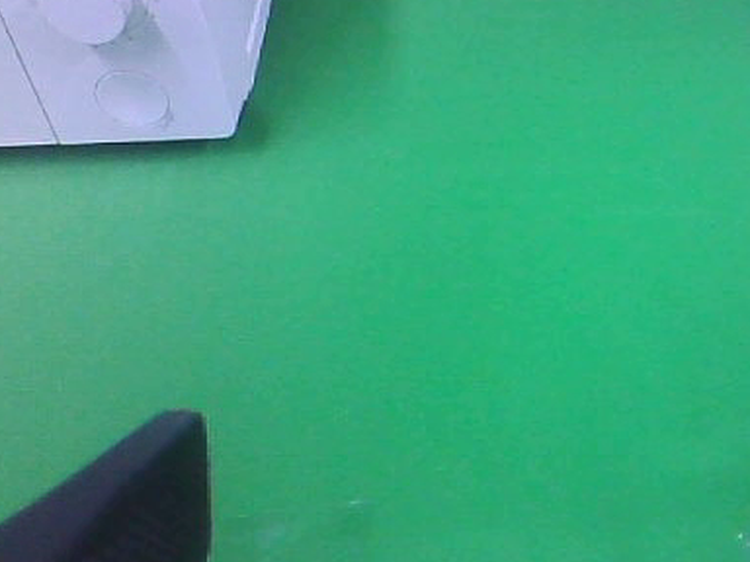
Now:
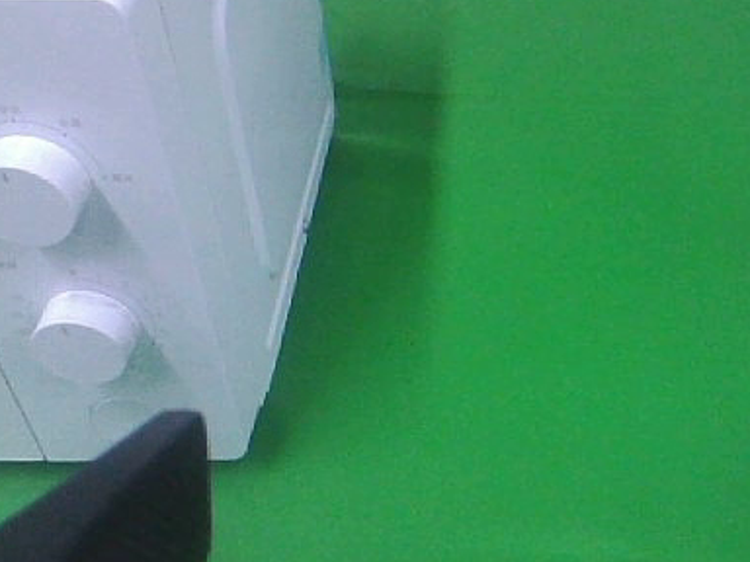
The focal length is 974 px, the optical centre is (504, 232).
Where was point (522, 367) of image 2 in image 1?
[476, 75]
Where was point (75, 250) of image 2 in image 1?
out of view
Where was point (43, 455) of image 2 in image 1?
[56, 138]
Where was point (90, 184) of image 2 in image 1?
out of view
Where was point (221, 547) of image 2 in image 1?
[219, 207]
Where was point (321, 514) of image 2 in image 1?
[304, 182]
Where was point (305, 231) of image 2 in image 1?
out of view
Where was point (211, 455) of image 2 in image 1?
[204, 135]
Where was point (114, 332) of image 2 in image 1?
out of view
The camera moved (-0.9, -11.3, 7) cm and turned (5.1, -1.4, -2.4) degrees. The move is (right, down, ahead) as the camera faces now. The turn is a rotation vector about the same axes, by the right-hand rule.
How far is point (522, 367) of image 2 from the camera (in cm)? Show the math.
Same point in image 1: (476, 75)
Lens distortion: small
Without the rotation = (476, 75) rotated by (-5.1, 1.4, 2.4) degrees = (505, 162)
Disparity in y = 162 − 367 = -205 px
Pixels from centre = 162 − 232 = -70 px
Depth = (focal length × move down − pixels from centre × move ahead) / disparity = (974 × (-11.3) − (-70) × 7) / (-205) = (-11006.2 − (-490)) / (-205) = -10516.2 / (-205) = 51.3 cm
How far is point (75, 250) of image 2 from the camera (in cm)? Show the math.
Same point in image 1: out of view, so can't triangulate
Estimated depth ≈ 36.3 cm
